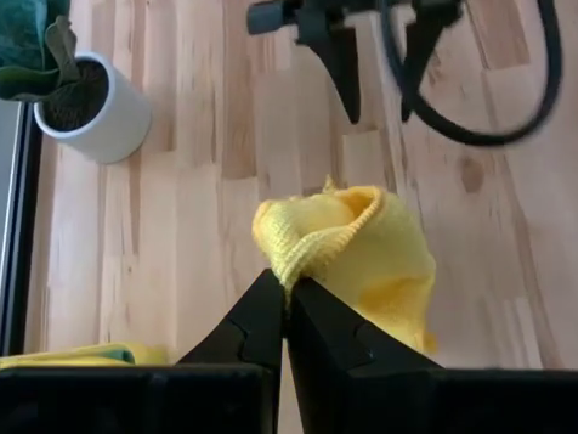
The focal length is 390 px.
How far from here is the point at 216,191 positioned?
413 mm

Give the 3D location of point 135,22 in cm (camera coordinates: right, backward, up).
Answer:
(-19.7, -48.7, 24.9)

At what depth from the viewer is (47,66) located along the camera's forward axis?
12.94 inches

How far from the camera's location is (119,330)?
1.296ft

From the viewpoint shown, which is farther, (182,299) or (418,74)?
(182,299)

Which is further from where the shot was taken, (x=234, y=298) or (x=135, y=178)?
(x=135, y=178)

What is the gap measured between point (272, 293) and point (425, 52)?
0.873 ft

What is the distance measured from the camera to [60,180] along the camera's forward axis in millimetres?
451

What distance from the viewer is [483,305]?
1.136 ft

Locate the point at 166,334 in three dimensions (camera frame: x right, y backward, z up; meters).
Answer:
(-0.123, -0.386, -0.119)

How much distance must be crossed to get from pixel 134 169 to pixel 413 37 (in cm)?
31.3

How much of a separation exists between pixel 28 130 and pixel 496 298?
21.31 inches

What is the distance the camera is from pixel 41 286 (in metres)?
0.421

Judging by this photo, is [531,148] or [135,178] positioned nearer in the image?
[531,148]

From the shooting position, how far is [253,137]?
16.54 inches

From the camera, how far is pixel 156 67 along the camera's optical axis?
1.524ft

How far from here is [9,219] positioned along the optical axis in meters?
0.435

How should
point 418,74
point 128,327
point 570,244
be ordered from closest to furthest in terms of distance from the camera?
point 418,74 < point 570,244 < point 128,327

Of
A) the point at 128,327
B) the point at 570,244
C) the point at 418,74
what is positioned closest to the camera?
the point at 418,74

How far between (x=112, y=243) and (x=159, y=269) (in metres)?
0.067

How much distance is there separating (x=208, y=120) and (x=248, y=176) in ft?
0.276

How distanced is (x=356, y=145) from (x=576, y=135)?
0.614 ft

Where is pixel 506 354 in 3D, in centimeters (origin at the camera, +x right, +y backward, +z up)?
(17.7, -33.5, -11.3)
